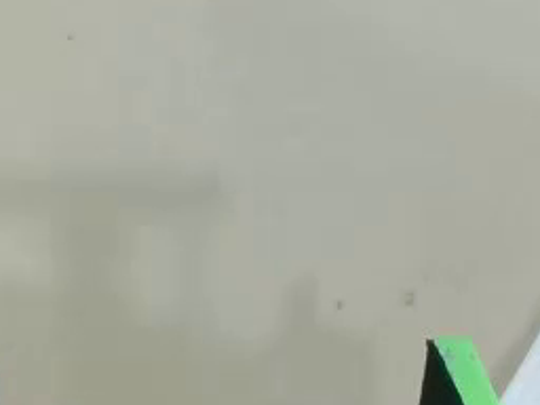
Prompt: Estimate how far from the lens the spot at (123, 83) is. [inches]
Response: approximately 9.7 inches

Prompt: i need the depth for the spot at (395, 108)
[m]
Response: approximately 0.269 meters

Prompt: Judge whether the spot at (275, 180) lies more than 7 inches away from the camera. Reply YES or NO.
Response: YES

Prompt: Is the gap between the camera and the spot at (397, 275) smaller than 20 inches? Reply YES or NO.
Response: YES

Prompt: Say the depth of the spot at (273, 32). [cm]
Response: approximately 26.0 centimeters

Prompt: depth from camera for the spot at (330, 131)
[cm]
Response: approximately 26.3 centimeters

